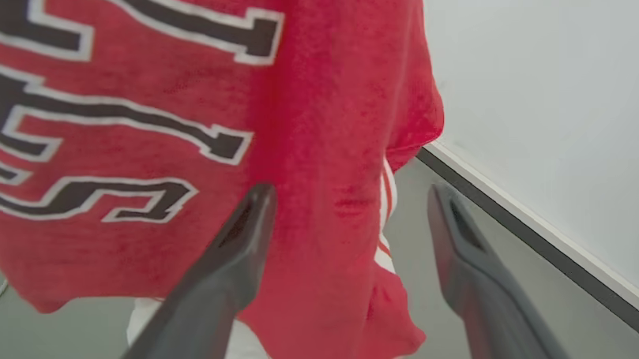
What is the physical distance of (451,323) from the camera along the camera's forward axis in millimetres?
605

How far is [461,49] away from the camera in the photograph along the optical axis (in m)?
0.687

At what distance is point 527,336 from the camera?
0.207 ft

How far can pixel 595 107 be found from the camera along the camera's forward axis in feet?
1.698

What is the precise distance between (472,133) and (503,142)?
0.233ft

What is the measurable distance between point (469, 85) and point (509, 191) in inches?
8.58

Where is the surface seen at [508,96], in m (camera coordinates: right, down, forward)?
(0.327, -0.145, 0.638)

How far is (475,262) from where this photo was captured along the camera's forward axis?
77 mm

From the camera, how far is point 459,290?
0.261ft

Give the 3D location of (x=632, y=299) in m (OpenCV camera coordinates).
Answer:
(0.497, 0.193, 0.562)

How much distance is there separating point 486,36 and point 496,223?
1.183 feet

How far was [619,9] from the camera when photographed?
1.466 feet

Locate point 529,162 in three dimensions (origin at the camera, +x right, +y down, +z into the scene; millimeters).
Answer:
(373, -29, 651)

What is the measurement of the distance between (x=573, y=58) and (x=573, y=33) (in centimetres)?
3.6

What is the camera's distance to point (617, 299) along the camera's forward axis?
0.590m

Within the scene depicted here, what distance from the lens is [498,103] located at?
661 millimetres

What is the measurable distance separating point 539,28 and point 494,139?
215mm
